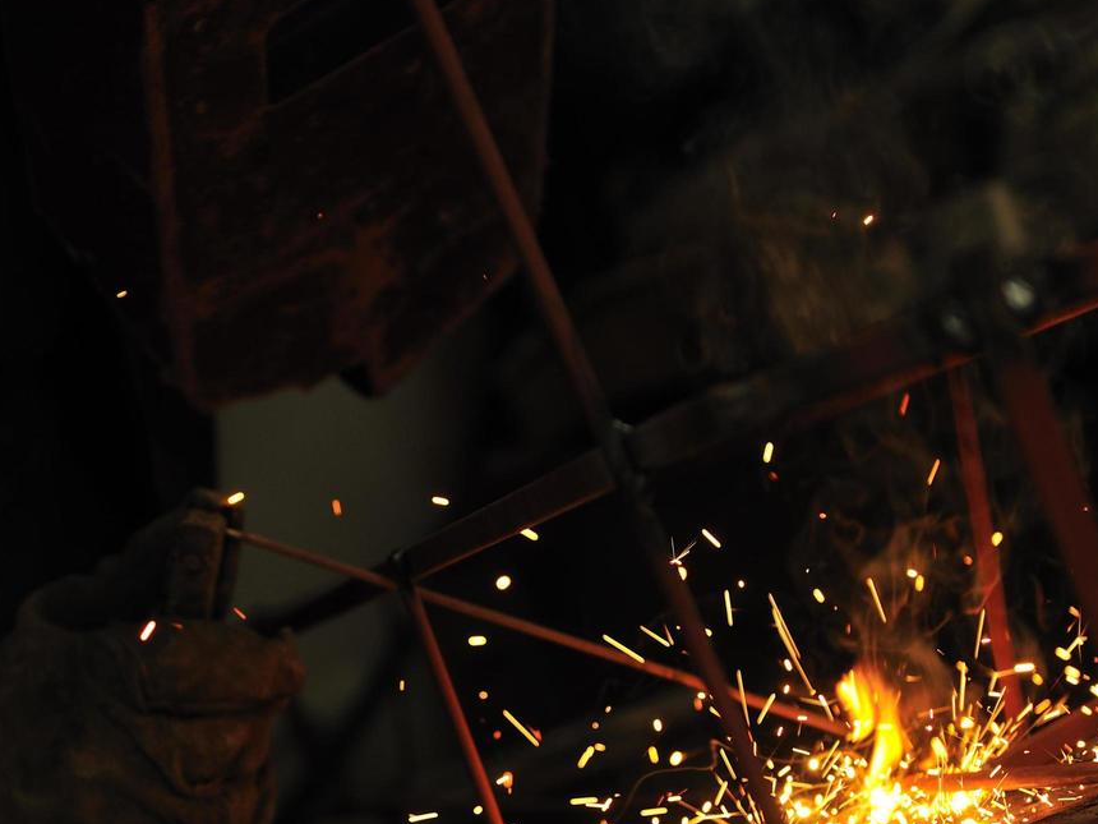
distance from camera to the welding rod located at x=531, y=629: 87 cm
